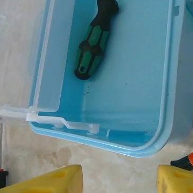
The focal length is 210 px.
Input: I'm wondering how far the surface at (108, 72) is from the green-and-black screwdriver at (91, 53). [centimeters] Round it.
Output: Around 3 centimeters.
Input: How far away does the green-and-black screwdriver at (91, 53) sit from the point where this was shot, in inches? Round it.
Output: Around 9 inches.
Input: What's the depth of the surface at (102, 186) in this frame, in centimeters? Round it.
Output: Around 23 centimeters.
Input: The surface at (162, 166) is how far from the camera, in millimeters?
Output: Around 84 millimeters.
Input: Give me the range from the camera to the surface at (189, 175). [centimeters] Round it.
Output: Around 8 centimeters.
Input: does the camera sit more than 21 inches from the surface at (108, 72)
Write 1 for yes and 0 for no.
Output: 0
